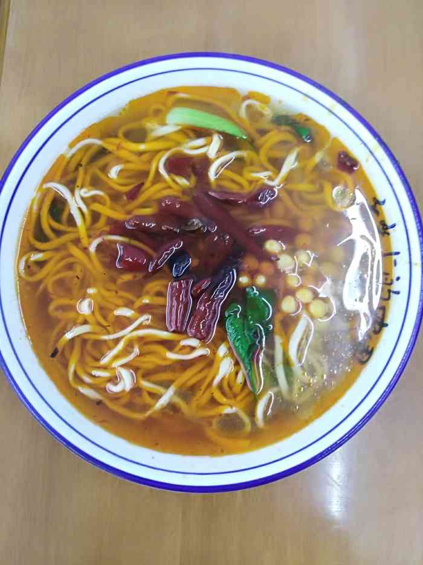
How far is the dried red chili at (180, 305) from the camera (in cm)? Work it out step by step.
Endpoints: (181, 278), (177, 333)
Actual size ≈ 3.0 cm
Size in the image = √((181 - 177)² + (333 - 278)²) = 55 px
Focal length ≈ 420 px
Depth = focal length × actual size / size in the image = 420 × 3.0 / 55 = 22.9 cm
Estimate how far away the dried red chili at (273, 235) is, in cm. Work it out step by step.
Endpoints: (249, 232), (297, 233)
Actual size ≈ 2.7 cm
Size in the image = √((297 - 249)² + (233 - 232)²) = 48 px
Depth = focal length × actual size / size in the image = 420 × 2.7 / 48 = 23.6 cm
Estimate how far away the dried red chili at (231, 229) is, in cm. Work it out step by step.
Endpoints: (194, 192), (270, 261)
Actual size ≈ 5.9 cm
Size in the image = √((270 - 194)² + (261 - 192)²) = 103 px
Depth = focal length × actual size / size in the image = 420 × 5.9 / 103 = 24.1 cm
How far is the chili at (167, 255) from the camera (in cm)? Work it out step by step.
Endpoints: (147, 270), (181, 239)
Actual size ≈ 2.6 cm
Size in the image = √((181 - 147)² + (270 - 239)²) = 46 px
Depth = focal length × actual size / size in the image = 420 × 2.6 / 46 = 23.7 cm
